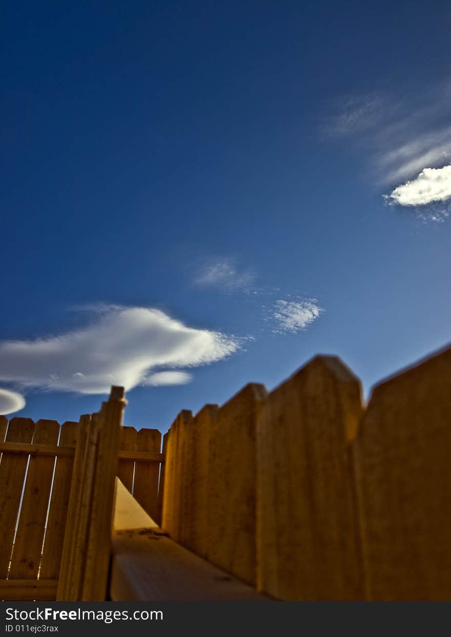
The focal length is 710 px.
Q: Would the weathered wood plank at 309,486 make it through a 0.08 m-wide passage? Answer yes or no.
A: No
